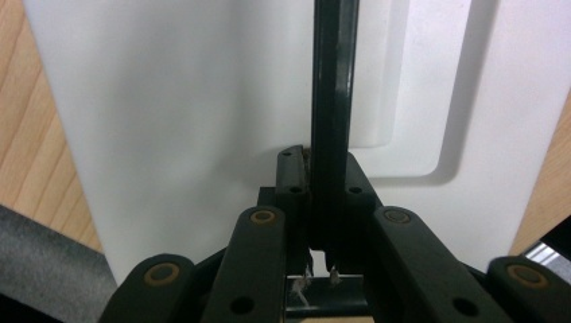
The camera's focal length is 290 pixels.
point (x=486, y=255) depth value ... 128 mm.
depth at point (x=125, y=27) ... 93 mm.
point (x=195, y=108) z distance from camera ... 103 mm.
point (x=538, y=112) range from camera ... 102 mm.
point (x=241, y=30) depth (from camera) ... 96 mm.
sensor-to-point (x=156, y=123) distance ... 104 mm.
